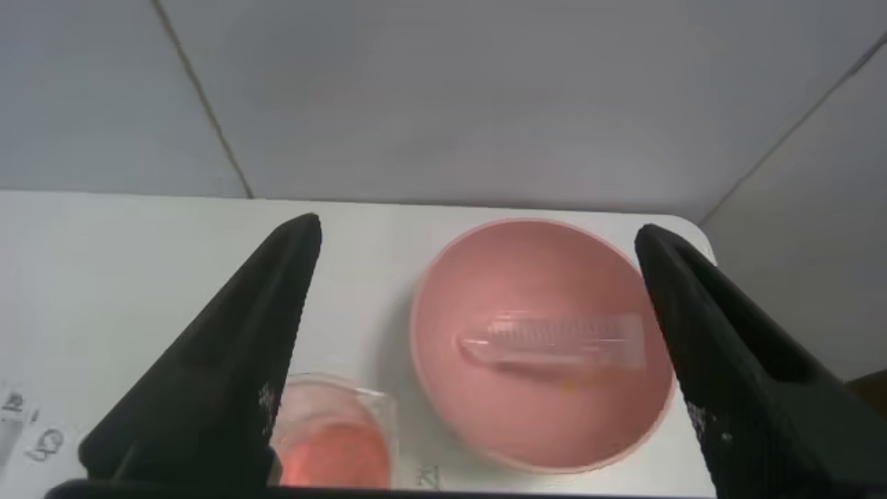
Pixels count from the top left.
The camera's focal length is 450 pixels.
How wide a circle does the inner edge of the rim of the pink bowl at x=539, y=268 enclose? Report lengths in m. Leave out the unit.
0.140
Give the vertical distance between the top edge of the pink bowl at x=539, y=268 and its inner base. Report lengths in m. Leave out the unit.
0.069
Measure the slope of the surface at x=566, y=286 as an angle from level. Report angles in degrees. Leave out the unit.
55
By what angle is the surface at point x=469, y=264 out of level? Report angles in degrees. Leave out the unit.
66
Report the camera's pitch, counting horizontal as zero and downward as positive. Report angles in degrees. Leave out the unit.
59
